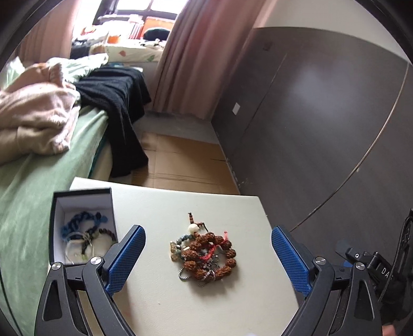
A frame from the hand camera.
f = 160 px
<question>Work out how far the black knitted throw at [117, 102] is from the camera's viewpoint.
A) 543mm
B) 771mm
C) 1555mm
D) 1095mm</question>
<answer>A</answer>
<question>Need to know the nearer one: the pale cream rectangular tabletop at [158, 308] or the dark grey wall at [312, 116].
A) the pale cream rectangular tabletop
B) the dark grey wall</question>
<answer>A</answer>
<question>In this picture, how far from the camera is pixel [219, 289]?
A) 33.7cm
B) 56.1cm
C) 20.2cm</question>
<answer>C</answer>
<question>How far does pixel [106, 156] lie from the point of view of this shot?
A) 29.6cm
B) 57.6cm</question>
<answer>B</answer>
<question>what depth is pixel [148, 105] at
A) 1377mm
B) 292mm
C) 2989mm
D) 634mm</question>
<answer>A</answer>
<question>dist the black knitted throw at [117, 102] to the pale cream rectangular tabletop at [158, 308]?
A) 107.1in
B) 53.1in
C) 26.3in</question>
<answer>C</answer>
